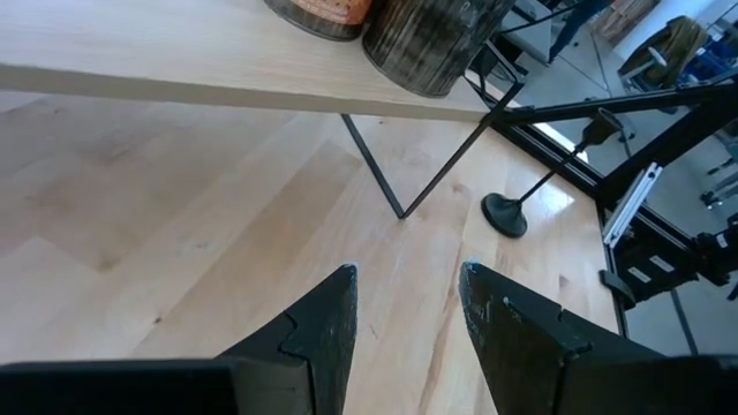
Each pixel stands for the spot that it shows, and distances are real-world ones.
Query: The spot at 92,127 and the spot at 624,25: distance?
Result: Around 598.1 cm
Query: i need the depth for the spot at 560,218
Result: Around 55.7 cm
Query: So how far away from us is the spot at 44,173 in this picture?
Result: Around 25.5 cm
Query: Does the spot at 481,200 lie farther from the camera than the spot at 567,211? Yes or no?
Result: No
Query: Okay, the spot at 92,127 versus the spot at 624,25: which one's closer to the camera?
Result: The spot at 92,127
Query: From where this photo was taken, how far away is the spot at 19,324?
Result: Around 20.1 cm
